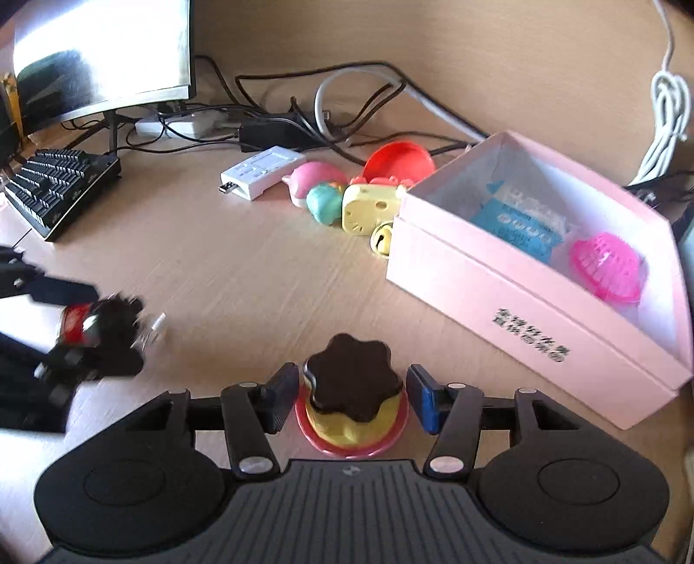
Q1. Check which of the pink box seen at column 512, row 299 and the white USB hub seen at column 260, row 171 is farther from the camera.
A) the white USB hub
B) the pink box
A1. A) the white USB hub

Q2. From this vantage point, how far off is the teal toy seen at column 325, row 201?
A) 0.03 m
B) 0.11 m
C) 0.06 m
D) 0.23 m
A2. D) 0.23 m

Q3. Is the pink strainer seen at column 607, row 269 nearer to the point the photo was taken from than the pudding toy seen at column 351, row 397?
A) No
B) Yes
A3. A) No

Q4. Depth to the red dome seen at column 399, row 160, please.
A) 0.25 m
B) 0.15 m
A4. A) 0.25 m

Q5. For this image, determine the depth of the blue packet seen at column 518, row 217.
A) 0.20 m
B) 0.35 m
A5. A) 0.20 m

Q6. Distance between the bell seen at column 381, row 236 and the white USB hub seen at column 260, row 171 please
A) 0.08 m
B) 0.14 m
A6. B) 0.14 m

